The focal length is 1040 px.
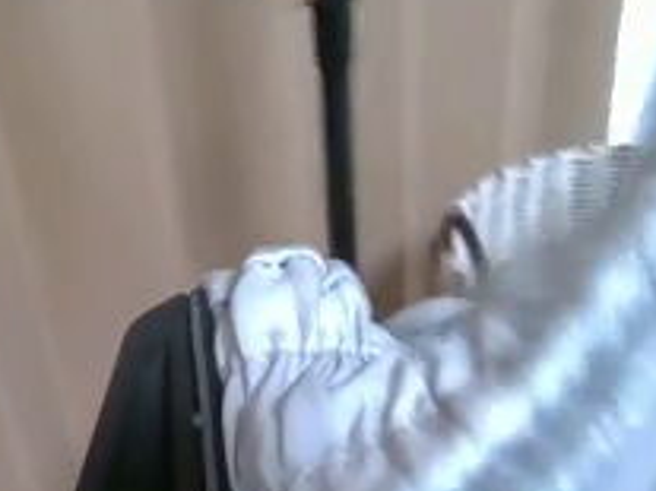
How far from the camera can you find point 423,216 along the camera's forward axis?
118.3 centimetres

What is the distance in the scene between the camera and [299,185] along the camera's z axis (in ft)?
3.37

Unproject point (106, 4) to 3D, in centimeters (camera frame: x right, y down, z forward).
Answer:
(-17.2, -18.4, 79.8)

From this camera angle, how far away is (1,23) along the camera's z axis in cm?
74.2

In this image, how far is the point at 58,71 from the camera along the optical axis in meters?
0.79

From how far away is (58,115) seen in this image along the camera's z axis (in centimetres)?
80.2

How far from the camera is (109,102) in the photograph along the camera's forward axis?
0.83 metres

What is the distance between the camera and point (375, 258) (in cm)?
115.7

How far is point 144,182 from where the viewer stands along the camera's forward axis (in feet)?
2.91

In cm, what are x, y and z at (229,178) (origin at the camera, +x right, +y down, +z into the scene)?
(-9.3, -6.1, 95.7)

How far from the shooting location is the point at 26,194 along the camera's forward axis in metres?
0.81
